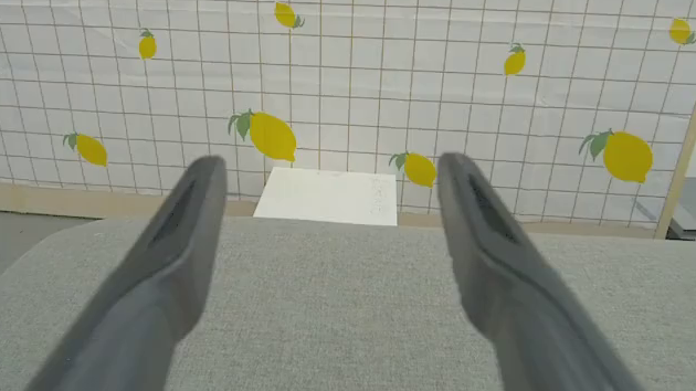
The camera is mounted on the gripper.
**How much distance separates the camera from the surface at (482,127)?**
Around 90.3 cm.

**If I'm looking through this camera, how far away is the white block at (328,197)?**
Around 89.1 cm.

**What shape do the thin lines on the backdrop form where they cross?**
Squares or rectangles in a grid

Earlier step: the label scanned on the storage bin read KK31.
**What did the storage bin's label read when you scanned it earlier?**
KK31

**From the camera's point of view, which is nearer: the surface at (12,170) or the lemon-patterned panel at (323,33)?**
The lemon-patterned panel at (323,33).

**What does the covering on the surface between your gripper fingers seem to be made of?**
Woven grey fabric

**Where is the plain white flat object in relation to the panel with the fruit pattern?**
The plain white flat object is in front of the fruit-patterned panel, near its bottom edge.

